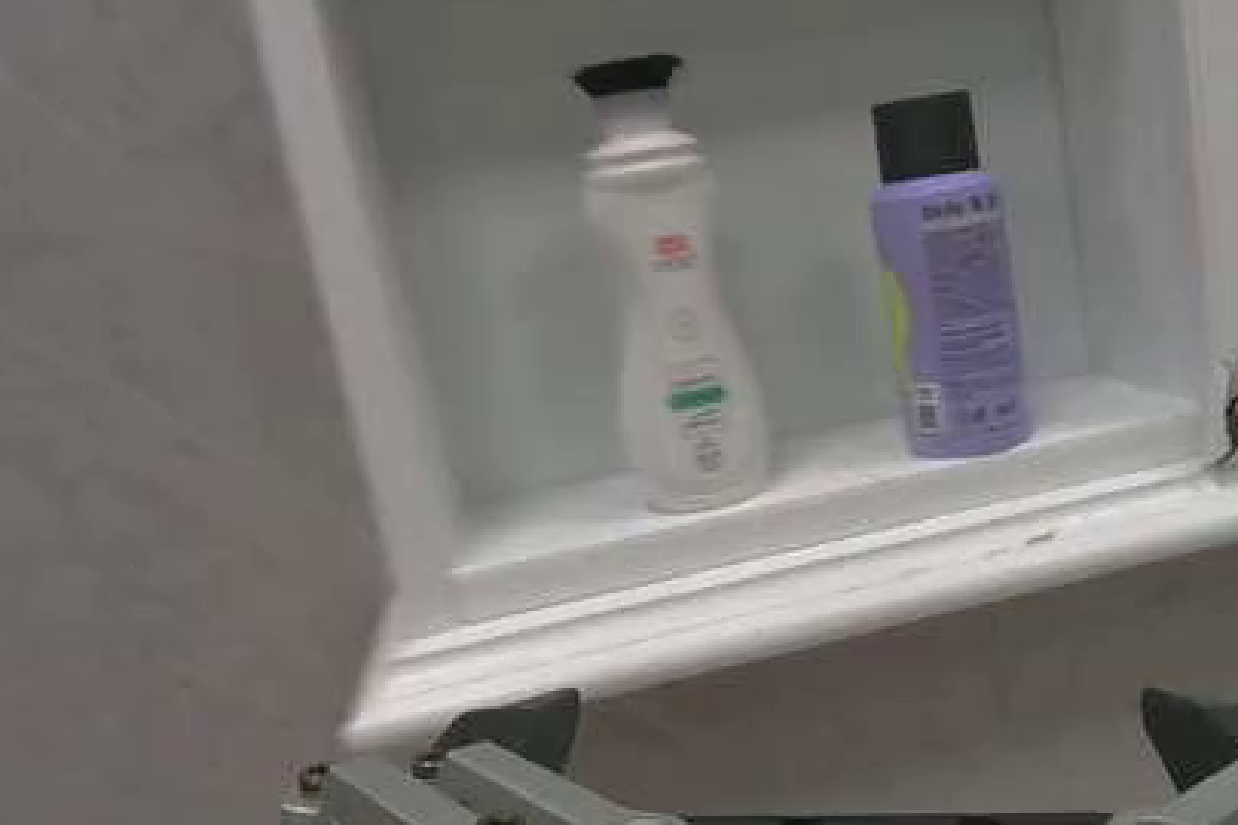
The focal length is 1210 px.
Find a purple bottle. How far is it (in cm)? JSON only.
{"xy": [933, 212], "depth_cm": 39.6}
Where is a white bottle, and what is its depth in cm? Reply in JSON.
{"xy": [689, 395], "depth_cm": 39.5}
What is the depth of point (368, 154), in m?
0.393
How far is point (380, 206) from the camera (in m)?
0.403
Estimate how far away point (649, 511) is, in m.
0.415
